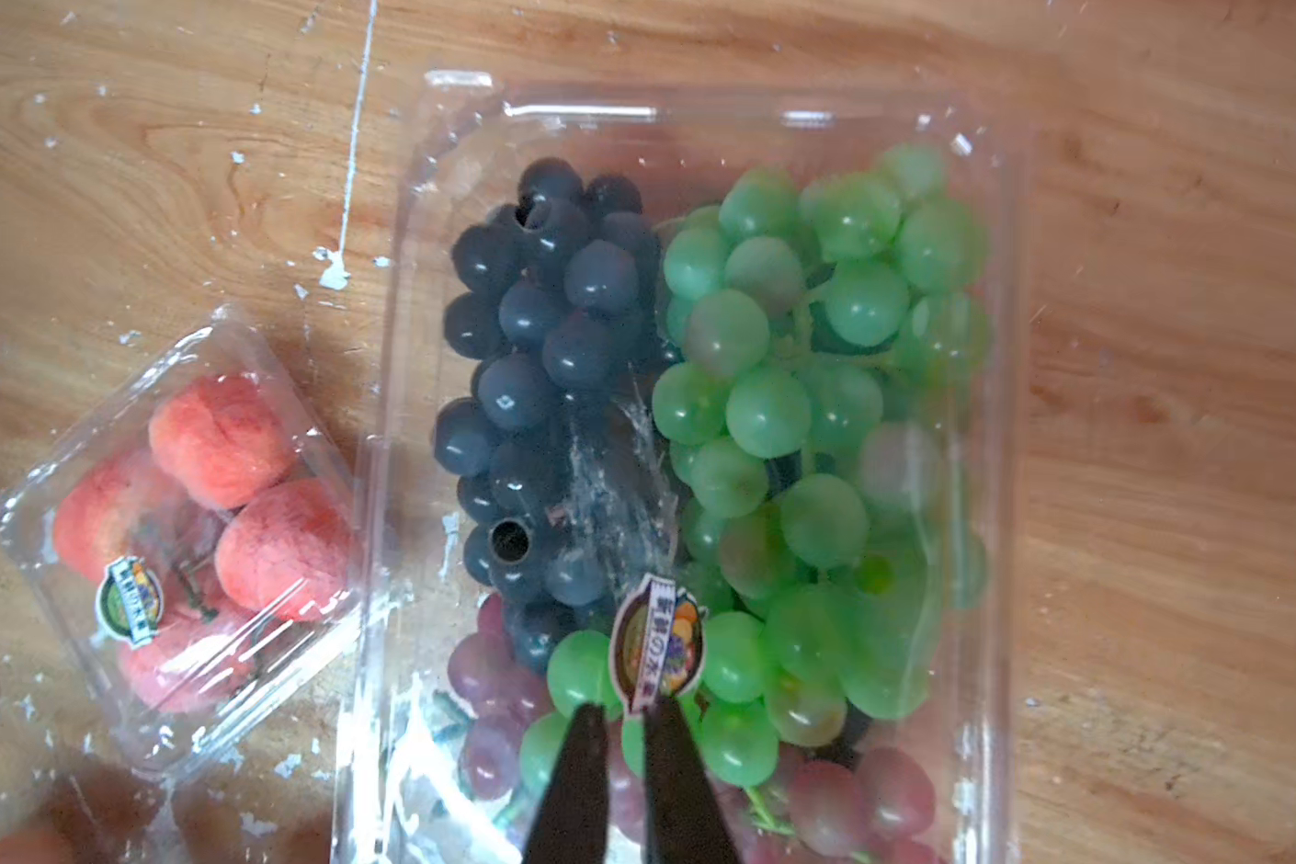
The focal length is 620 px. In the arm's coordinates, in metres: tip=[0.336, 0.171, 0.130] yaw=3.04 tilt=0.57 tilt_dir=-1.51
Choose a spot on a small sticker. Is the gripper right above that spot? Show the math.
Small sticker: at (129, 599)
Where the gripper would land: (644, 677)
Offset right in the picture ≈ -0.158 m
Offset up in the picture ≈ -0.003 m
Picture right, in the arm's axes = (cos(yaw), sin(yaw)) = (cos(3.04), sin(3.04)) = (-0.995, 0.101)
Picture up, in the arm's axes = (-sin(yaw), cos(yaw)) = (-0.101, -0.995)
Move = offset right * picture right + offset up * picture up = -0.158 * (-0.995, 0.101) + (-0.003) * (-0.101, -0.995) = (0.158, -0.013) m
Goal = tip + move = (0.336, 0.171) + (0.158, -0.013) = (0.494, 0.158) m
Distance to move = sqrt(0.158^2 + (-0.013)^2) = 0.159 m
Lined up (within 0.02 m)? 0.159 >= 0.02, so no
